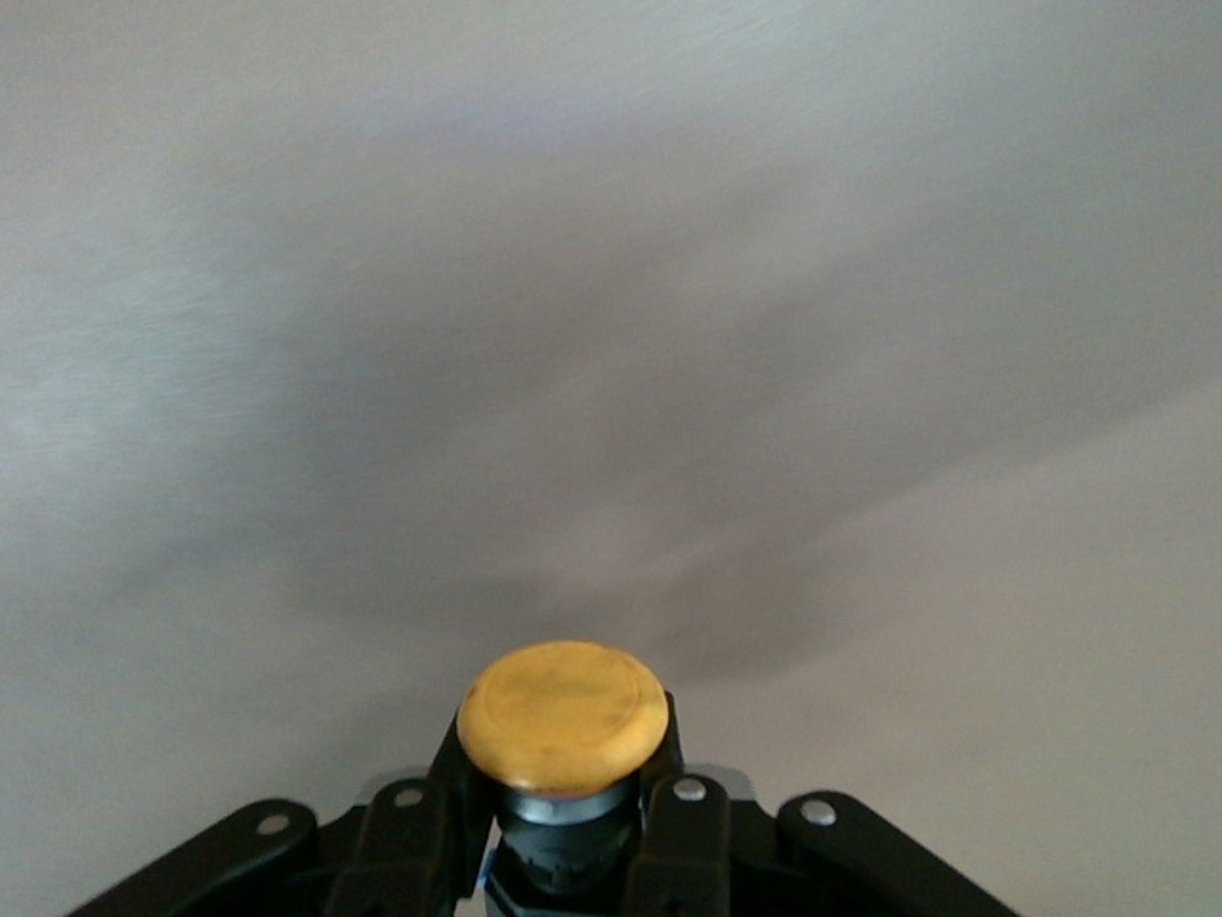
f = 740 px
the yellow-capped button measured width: 0.04 m
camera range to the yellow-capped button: 0.13 m
